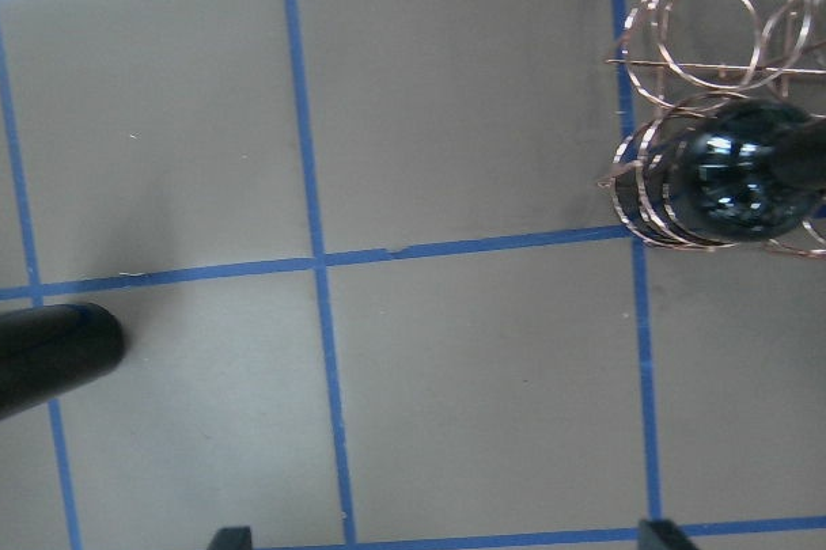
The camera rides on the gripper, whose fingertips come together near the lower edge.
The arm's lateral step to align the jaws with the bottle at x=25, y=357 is 248 mm left.
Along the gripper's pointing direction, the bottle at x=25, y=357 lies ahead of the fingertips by 242 mm.
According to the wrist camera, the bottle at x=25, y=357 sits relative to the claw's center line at 2 mm up.
